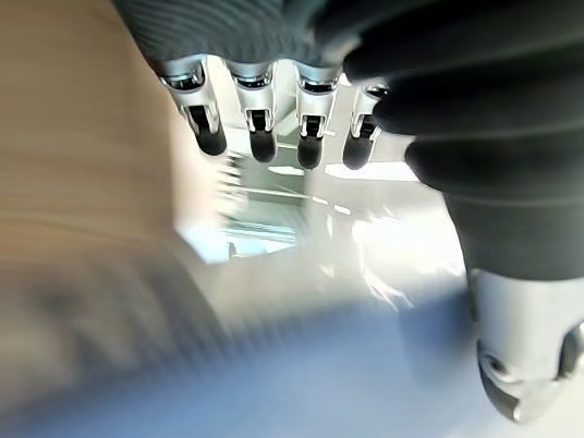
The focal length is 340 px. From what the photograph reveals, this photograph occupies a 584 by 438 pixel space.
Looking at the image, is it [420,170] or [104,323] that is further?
[104,323]

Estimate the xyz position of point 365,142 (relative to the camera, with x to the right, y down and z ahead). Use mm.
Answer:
(27, -29, 131)

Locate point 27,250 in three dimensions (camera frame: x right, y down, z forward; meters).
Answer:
(-0.144, 0.017, 0.183)

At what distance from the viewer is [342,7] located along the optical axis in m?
0.061

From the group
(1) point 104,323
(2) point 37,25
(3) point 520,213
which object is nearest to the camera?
(3) point 520,213

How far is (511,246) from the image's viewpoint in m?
0.105

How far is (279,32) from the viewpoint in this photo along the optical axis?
7.4 centimetres

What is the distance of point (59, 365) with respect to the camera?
195mm

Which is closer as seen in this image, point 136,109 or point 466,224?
point 466,224

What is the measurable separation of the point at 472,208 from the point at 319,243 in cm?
14.1

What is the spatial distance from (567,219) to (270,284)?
0.165 meters

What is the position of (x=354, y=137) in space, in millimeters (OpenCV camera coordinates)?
(23, -30, 131)

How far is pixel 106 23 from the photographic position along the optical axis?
6.89 inches

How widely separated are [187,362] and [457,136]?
0.629 feet

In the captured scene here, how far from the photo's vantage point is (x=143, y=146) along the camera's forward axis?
0.189 meters

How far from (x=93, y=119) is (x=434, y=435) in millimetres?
272

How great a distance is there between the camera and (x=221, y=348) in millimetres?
209

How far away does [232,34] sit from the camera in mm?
80

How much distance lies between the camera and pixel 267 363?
19.9 cm

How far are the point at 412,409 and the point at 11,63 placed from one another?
0.948 ft

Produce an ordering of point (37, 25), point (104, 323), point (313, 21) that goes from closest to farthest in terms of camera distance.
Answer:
point (313, 21), point (37, 25), point (104, 323)

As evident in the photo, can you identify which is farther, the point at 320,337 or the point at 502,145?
the point at 320,337

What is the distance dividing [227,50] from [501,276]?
10.7 centimetres
